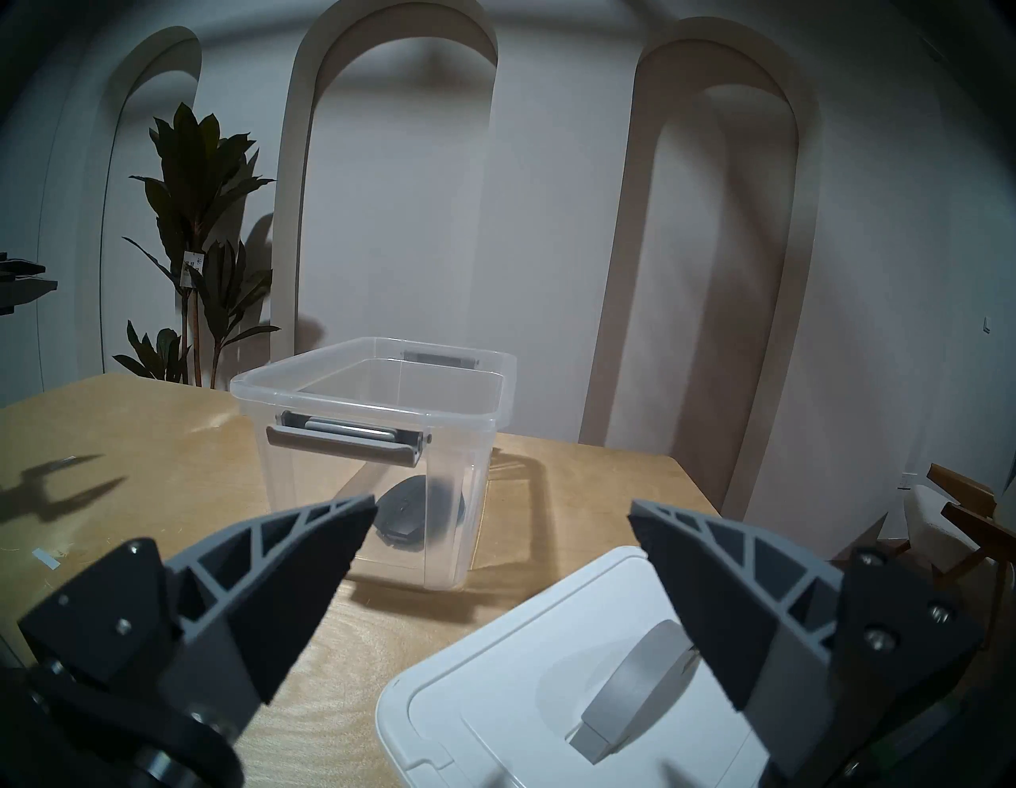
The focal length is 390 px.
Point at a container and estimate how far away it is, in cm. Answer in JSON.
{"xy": [397, 420], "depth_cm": 23.7}
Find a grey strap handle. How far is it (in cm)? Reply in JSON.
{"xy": [651, 679], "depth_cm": 19.0}
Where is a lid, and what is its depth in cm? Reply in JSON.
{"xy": [488, 712], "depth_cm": 20.2}
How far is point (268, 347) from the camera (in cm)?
153.6
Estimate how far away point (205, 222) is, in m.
1.263
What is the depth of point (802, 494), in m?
1.567
